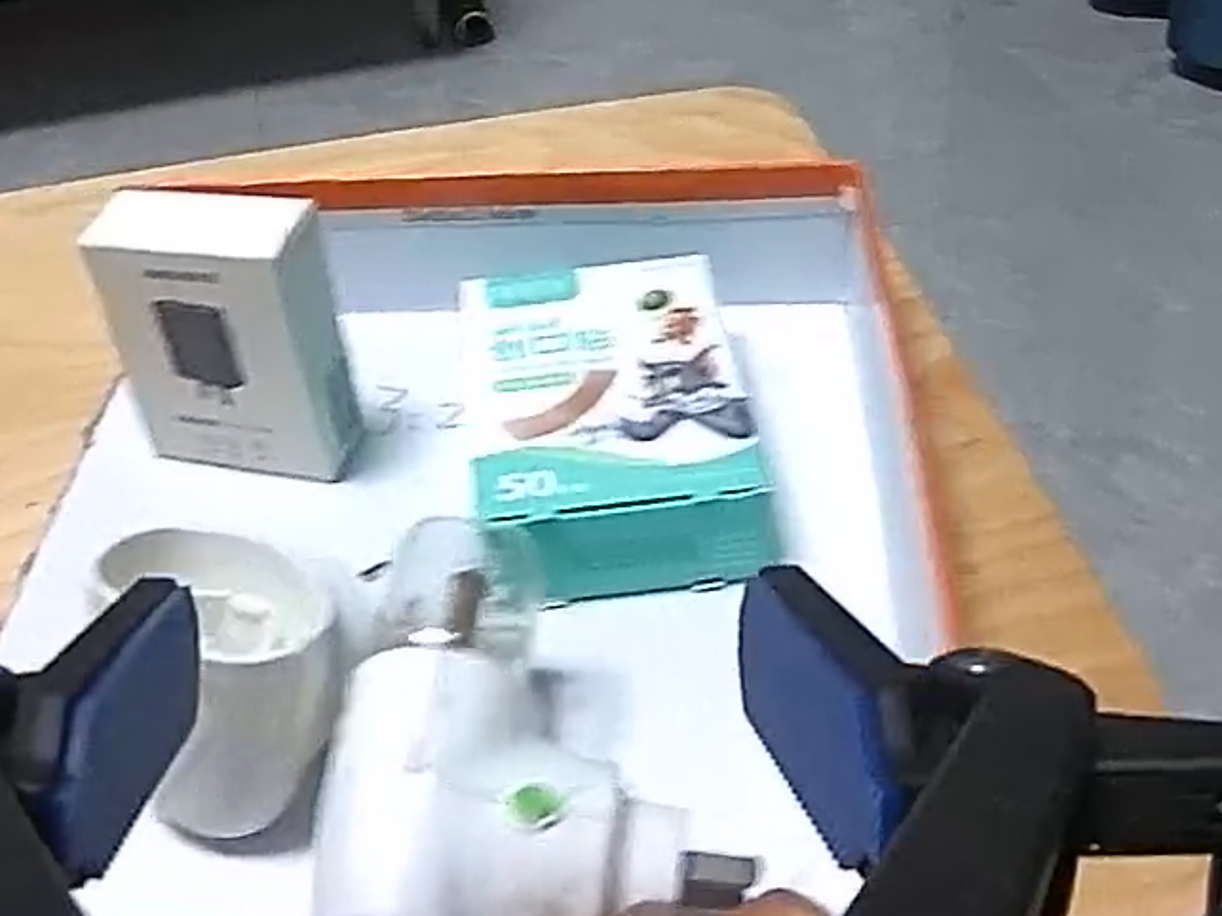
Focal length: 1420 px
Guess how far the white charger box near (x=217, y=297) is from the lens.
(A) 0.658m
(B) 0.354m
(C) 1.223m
B
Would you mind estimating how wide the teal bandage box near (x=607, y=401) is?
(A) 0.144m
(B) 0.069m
B
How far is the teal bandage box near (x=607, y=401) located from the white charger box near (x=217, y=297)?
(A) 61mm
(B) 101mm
B
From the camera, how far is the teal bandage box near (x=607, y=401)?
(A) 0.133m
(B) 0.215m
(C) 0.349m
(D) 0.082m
C
